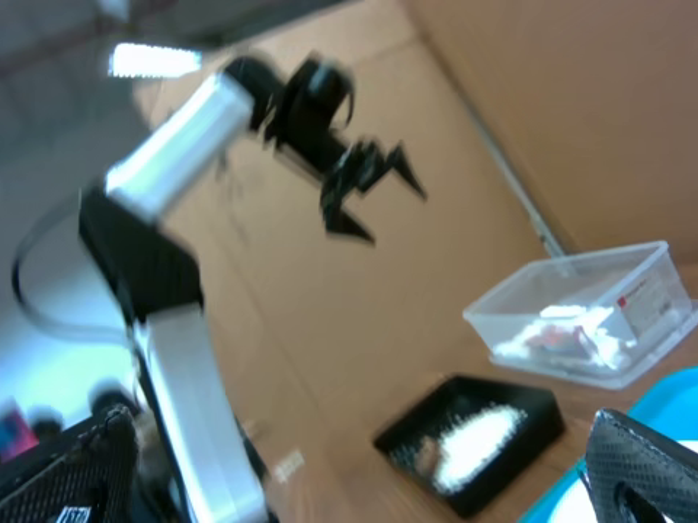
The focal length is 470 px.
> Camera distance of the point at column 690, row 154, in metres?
That's 0.643 metres.
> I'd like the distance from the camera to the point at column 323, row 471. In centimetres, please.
The point at column 323, row 471 sits about 87.4 centimetres away.
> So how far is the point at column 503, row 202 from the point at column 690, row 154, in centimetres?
About 43.1 centimetres, straight-line.
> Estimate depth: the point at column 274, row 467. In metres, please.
Roughly 0.950 metres from the viewpoint.
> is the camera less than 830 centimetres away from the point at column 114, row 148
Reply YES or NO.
YES
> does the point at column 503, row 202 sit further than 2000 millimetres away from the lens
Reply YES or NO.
NO
